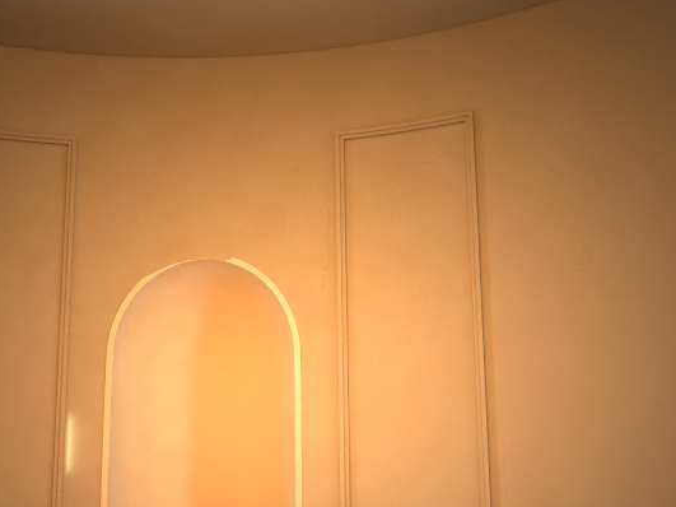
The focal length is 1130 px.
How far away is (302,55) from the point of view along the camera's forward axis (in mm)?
6023

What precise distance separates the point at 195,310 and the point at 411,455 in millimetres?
1462

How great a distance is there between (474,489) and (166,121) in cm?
247

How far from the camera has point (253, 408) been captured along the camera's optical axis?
5838 millimetres

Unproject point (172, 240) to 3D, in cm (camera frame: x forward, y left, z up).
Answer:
(572, 84, 7)

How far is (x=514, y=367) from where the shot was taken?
517cm

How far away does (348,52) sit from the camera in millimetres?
5978

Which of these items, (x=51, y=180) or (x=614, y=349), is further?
(x=51, y=180)

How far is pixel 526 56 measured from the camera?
5616 mm

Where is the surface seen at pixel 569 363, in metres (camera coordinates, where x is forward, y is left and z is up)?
(5.06, -1.03, -0.49)

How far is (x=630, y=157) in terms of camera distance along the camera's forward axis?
17.0 feet

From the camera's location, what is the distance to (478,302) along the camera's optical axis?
5.32 m

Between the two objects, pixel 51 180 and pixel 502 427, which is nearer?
pixel 502 427

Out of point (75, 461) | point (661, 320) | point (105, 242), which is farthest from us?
point (105, 242)

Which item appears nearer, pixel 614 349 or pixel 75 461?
pixel 614 349

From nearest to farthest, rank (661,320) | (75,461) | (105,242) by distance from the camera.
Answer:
(661,320) < (75,461) < (105,242)

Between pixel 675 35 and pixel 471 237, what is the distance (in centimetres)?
126

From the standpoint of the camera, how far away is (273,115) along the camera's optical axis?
593cm

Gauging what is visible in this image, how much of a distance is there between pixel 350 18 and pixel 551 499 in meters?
2.54

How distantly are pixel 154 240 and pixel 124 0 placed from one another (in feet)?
3.80

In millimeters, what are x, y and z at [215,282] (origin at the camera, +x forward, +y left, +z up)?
(5866, 636, -150)

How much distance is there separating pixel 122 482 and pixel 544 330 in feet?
7.14

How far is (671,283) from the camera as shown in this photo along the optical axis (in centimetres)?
490
